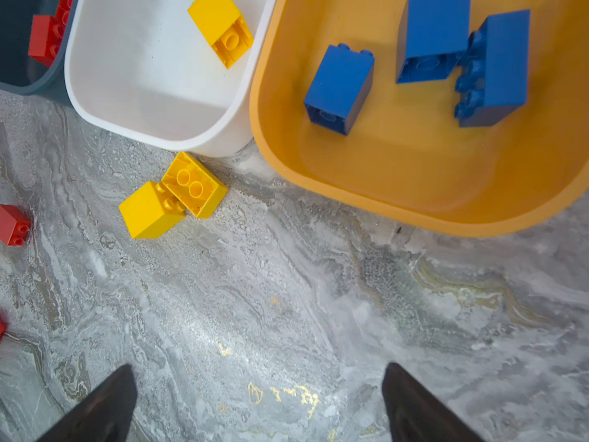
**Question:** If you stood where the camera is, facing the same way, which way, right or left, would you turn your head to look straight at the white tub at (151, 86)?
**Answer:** left

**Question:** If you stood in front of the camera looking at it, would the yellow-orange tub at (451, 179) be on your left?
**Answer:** yes

